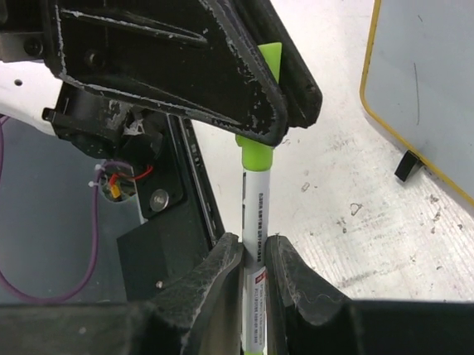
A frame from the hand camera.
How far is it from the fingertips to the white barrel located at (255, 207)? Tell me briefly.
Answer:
From the end effector fingertips to the white barrel located at (255, 207) it is 2.2 centimeters.
